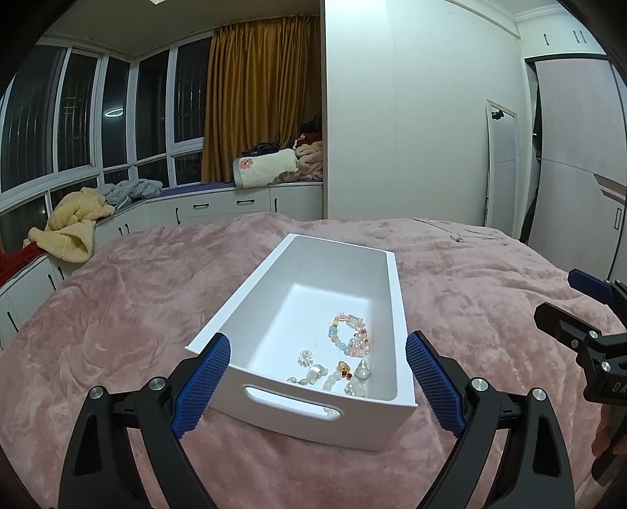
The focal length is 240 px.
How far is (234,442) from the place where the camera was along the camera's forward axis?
0.621 feet

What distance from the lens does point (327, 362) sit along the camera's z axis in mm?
300

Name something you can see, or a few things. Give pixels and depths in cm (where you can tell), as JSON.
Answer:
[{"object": "white rectangular box", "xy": [396, 298], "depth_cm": 27.4}, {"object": "pink plush blanket", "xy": [118, 313], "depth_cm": 37.4}, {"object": "pastel bead bracelet", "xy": [350, 331]}]

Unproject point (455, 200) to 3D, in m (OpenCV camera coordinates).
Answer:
(0.961, -0.484, 1.412)

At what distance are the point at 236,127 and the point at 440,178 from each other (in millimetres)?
1692

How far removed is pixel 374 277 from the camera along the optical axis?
1.362 ft

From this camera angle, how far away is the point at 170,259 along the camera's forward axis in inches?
22.88

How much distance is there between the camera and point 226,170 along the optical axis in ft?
6.174

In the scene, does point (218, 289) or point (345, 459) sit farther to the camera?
point (218, 289)

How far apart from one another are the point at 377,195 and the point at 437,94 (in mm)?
828

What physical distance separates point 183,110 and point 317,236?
2248 millimetres

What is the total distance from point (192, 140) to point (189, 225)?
5.554ft

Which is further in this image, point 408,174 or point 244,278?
point 408,174

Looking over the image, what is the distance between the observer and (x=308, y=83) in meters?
1.648

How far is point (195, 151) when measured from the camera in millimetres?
1935

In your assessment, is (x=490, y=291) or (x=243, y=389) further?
(x=490, y=291)

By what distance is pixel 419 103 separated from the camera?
110.3 cm

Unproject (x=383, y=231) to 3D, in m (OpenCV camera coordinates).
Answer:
(0.221, -0.125, 0.760)
